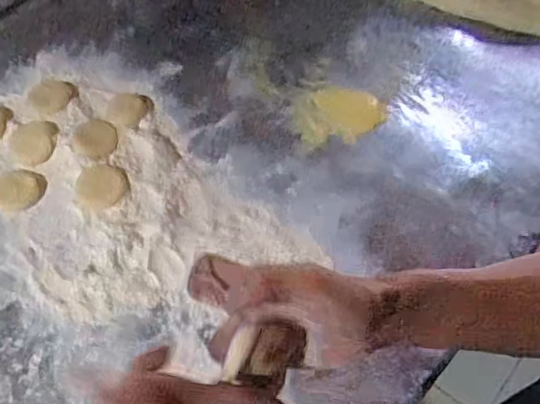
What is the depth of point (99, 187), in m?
0.569
